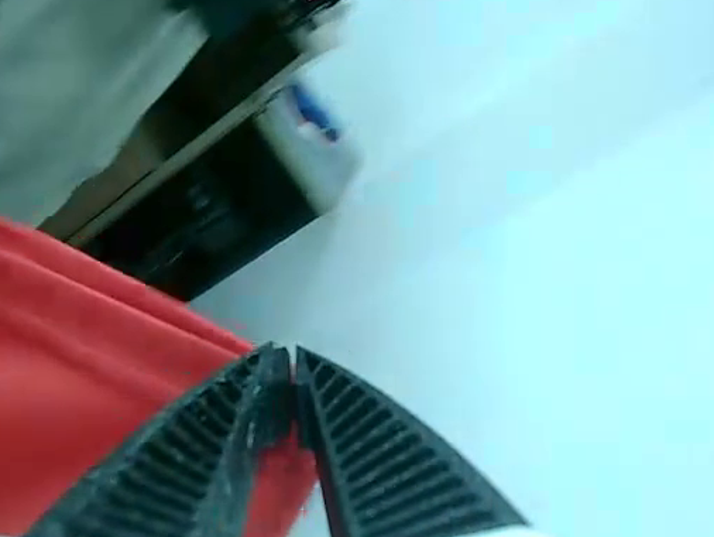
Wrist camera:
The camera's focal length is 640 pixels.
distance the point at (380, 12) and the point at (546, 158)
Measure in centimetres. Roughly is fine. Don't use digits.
Fifty-six centimetres.

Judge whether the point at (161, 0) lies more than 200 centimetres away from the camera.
Nope.

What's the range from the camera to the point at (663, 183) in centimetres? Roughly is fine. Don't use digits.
Ninety-nine centimetres.

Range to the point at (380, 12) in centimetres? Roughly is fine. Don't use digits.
One hundred forty-three centimetres.

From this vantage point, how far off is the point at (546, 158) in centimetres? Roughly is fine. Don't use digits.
One hundred fourteen centimetres.

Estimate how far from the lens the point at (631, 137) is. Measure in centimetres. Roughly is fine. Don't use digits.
One hundred seven centimetres.

